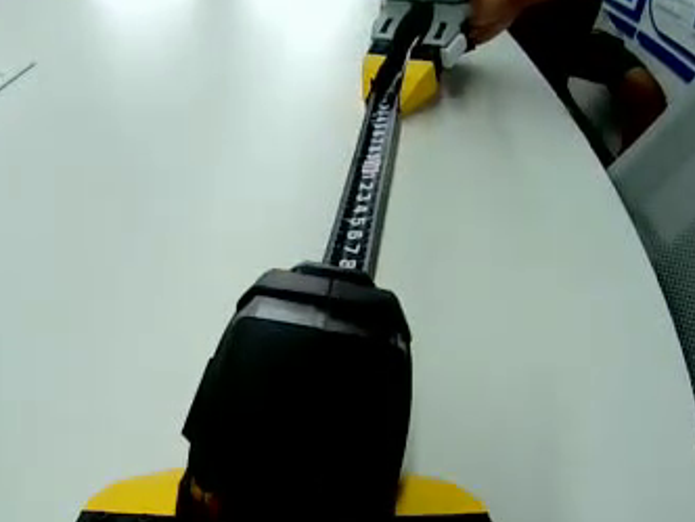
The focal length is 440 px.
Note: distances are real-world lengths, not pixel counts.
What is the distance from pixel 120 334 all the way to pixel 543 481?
187 mm

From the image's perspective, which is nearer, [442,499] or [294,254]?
[442,499]

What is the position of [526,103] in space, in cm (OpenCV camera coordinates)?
(18.7, -16.1, 41.0)

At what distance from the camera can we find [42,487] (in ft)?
0.381

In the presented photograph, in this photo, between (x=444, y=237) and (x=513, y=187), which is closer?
(x=444, y=237)

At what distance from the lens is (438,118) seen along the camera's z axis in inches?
13.50

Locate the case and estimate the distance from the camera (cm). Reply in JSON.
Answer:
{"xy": [296, 424], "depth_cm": 7.6}

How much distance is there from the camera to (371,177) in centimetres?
25.3

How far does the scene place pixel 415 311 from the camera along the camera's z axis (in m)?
0.202

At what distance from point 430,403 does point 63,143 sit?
0.921 ft

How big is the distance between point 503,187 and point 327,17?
0.370 m

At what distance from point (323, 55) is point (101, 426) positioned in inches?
15.04

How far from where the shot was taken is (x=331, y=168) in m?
0.269

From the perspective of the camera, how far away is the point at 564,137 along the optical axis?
373mm

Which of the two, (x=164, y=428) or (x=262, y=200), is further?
(x=262, y=200)

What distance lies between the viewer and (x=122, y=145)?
10.13 inches

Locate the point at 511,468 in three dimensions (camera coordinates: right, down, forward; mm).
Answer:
(68, 82, 155)

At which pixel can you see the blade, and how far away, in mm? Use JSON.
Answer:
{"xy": [367, 183], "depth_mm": 249}

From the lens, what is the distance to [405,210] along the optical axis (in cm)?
25.1
